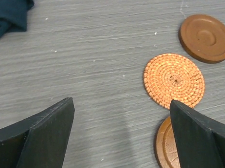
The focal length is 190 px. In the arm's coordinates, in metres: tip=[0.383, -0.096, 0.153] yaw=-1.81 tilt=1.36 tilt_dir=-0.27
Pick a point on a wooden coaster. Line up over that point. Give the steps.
Wooden coaster: at (167, 149)
Spot straight below the gripper: (109, 136)
Gap right in the image: about 0.081 m
Gap up in the image: about -0.018 m
Image right, in the arm's axes = (cos(yaw), sin(yaw)) = (cos(-1.81), sin(-1.81)) = (-0.237, -0.972)
Image up, in the arm's axes = (-sin(yaw), cos(yaw)) = (0.972, -0.237)
Move = gap right * image right + gap up * image up = 0.081 * (-0.237, -0.972) + (-0.018) * (0.972, -0.237) = (-0.037, -0.074) m
Target = tip + move = (0.383, -0.096) + (-0.037, -0.074) = (0.346, -0.170) m
Length of the move = sqrt((-0.037)^2 + (-0.074)^2) = 0.083 m
Lined up before the move (within 0.02 m)? 0.083 >= 0.02, so no
